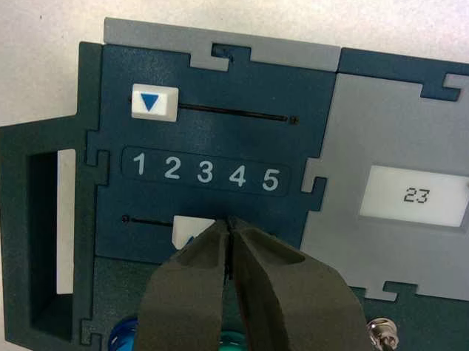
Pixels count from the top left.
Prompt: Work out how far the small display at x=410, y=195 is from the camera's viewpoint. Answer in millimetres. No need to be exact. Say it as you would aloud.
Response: One hundred forty-six millimetres.

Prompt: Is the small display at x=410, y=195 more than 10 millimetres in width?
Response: Yes.

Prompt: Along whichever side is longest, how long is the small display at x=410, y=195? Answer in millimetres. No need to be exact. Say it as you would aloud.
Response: Forty-nine millimetres.

